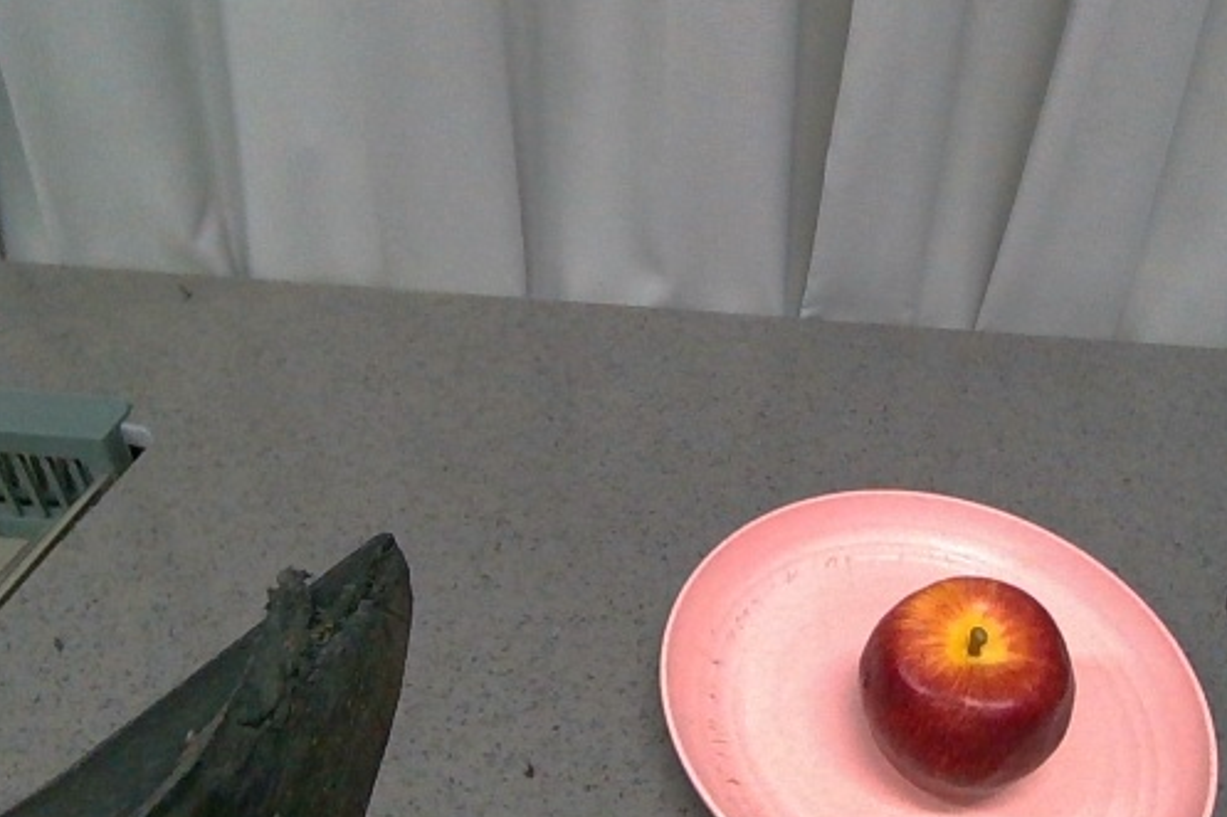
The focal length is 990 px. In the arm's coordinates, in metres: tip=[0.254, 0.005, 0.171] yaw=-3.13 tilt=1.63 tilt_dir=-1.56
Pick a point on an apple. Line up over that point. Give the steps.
Apple: pixel (969, 684)
Going straight down, the gripper lands: below the image
Gap right in the image: about 0.085 m
Gap up in the image: about 0.185 m
Image right, in the arm's axes = (cos(yaw), sin(yaw)) = (cos(-3.13), sin(-3.13)) = (-1.000, -0.012)
Image up, in the arm's axes = (-sin(yaw), cos(yaw)) = (0.012, -1.000)
Move = gap right * image right + gap up * image up = 0.085 * (-1.000, -0.012) + 0.185 * (0.012, -1.000) = (-0.083, -0.186) m
New position = tip + move = (0.254, 0.005) + (-0.083, -0.186) = (0.171, -0.181) m
Distance to move = sqrt((-0.083)^2 + (-0.186)^2) = 0.204 m
Already lined up (within 0.02 m)? 0.204 >= 0.02, so no
